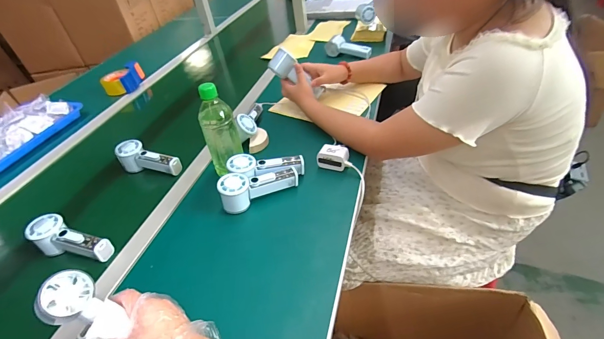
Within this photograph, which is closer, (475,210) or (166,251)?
(166,251)

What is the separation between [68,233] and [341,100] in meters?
0.68

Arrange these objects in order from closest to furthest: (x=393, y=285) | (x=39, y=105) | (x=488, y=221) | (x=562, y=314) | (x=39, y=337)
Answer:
(x=39, y=337)
(x=488, y=221)
(x=393, y=285)
(x=39, y=105)
(x=562, y=314)

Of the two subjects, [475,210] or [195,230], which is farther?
[475,210]

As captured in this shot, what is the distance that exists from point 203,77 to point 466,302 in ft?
4.28

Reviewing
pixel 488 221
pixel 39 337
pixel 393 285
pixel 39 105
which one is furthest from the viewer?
pixel 39 105

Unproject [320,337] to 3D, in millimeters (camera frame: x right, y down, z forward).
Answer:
(25, 227, 443)

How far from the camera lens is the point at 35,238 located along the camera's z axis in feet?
1.88

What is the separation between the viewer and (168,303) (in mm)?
446

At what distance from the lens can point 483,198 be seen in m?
0.70

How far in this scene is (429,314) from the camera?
0.94 m

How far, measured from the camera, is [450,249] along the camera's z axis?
750mm

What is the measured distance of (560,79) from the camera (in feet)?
1.65

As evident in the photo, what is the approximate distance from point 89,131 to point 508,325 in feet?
4.06

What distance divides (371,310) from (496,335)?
31.2 cm

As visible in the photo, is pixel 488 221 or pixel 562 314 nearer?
pixel 488 221

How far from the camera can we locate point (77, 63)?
6.270 feet

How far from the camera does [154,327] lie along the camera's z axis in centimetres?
40.6

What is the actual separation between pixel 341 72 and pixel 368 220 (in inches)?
15.25

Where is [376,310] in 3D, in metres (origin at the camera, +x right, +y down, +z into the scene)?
(0.197, 0.371, 0.865)

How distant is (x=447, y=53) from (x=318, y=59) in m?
0.51

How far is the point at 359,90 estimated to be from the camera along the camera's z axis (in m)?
0.92

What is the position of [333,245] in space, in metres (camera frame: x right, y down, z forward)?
(0.053, 0.130, 0.559)
